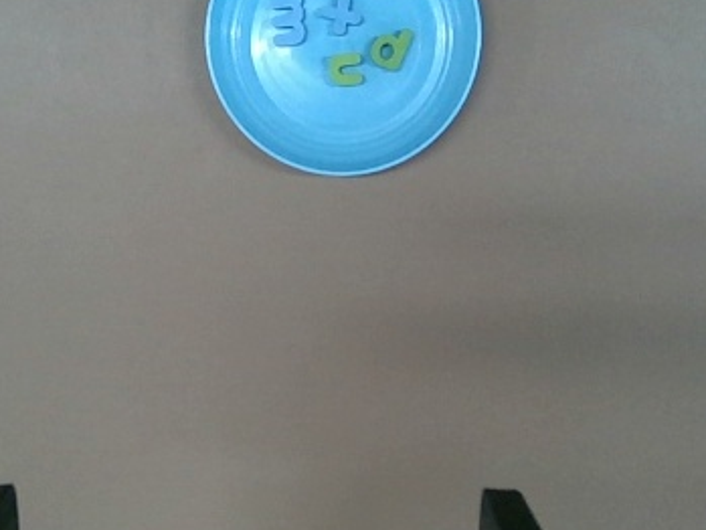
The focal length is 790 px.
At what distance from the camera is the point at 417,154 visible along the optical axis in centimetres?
59.8

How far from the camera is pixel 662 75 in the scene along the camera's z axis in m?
0.604

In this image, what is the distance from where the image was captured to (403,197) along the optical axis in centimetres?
61.1

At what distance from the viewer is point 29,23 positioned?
0.570m

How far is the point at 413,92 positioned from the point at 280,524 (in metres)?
0.369

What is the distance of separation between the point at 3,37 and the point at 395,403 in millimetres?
419

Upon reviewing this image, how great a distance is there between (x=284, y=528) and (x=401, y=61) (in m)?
0.391

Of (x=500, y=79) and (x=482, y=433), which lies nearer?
(x=500, y=79)

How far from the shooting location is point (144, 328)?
2.035ft

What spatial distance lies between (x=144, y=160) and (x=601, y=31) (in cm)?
36.0

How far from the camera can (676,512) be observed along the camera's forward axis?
673mm

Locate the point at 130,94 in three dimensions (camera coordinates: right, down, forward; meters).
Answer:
(-0.170, -0.131, 0.585)

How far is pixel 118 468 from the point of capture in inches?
25.28

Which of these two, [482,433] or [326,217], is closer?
[326,217]

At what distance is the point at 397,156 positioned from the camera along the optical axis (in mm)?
584

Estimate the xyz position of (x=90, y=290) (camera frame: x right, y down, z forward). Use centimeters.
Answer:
(-20.9, 2.0, 61.2)

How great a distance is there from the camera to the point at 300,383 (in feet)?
2.086

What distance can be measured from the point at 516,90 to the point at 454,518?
1.154ft

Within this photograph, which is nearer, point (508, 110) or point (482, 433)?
point (508, 110)

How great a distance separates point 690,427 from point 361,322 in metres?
0.283

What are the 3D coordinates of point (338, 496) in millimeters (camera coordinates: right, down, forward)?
(-13, 191, 656)
